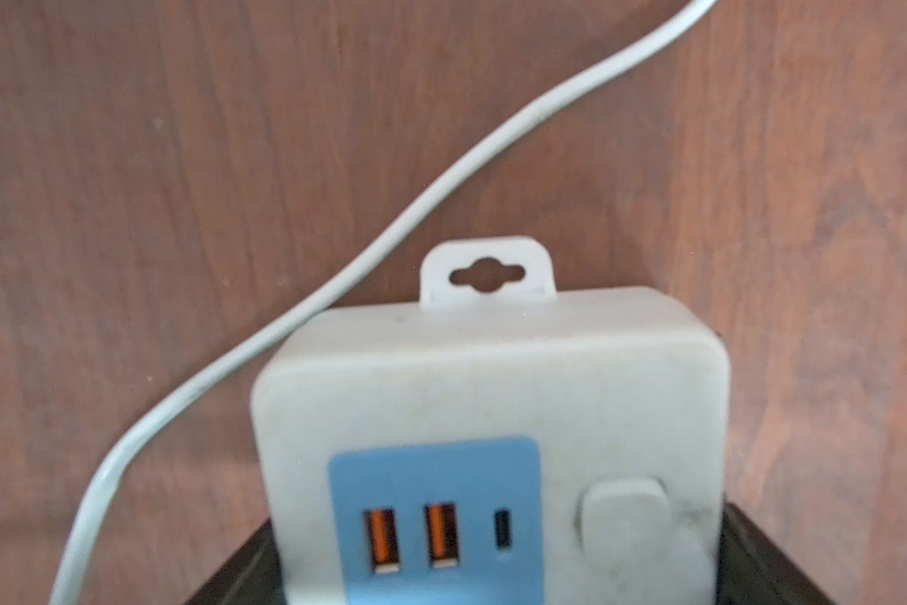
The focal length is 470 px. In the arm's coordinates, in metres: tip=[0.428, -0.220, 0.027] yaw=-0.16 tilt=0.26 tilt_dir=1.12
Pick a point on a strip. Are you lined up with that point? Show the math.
Strip: pixel (494, 375)
Spot straight below the gripper: (513, 511)
Error right in the image ≈ -0.004 m
Error up in the image ≈ 0.035 m
Image right, in the arm's axes = (cos(yaw), sin(yaw)) = (cos(-0.16), sin(-0.16)) = (0.987, -0.159)
Image up, in the arm's axes = (-sin(yaw), cos(yaw)) = (0.159, 0.987)
Move = error right × image right + error up × image up = -0.004 × (0.987, -0.159) + 0.035 × (0.159, 0.987) = (0.002, 0.035) m
Target = tip + move = (0.428, -0.220) + (0.002, 0.035) = (0.430, -0.185) m
Length of the move = √(0.002² + 0.035²) = 0.035 m
Lined up (within 0.02 m)? 0.035 ≥ 0.02, so no
